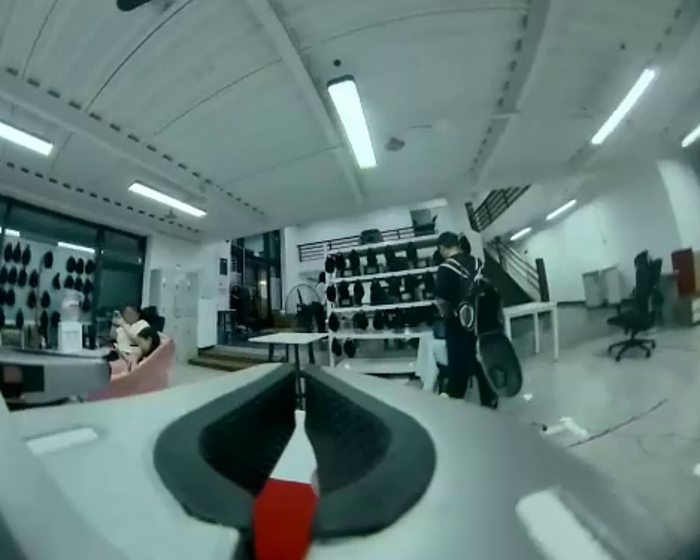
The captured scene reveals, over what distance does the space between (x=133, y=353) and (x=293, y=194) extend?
3.061 metres

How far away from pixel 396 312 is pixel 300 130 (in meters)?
2.536

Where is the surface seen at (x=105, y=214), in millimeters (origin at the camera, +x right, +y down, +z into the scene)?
(-3957, -1003, 2240)

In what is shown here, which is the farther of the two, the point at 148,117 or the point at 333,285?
the point at 333,285

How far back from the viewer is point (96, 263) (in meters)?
2.306

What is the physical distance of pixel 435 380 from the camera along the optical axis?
201.9 centimetres

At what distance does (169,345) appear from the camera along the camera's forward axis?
1.408 metres

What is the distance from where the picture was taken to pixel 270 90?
1432mm

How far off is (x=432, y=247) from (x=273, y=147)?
7.940ft

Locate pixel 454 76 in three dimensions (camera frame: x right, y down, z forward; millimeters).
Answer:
(1059, -1773, 1561)

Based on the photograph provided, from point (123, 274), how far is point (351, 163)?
438.6cm

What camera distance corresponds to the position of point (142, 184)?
1726 mm

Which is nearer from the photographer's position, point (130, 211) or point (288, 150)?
point (288, 150)

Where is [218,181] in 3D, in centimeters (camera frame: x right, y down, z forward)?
(-180.0, -137.8, 260.1)

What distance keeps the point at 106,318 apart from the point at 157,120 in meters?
3.402

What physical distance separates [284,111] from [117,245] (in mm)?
3922

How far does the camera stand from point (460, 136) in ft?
8.041

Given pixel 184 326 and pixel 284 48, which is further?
pixel 184 326

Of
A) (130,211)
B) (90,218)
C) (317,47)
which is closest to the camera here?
(317,47)

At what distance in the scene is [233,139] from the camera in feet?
6.265

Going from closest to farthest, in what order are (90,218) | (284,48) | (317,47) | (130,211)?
(284,48), (317,47), (90,218), (130,211)

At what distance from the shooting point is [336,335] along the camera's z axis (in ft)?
10.243

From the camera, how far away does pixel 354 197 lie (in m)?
3.695
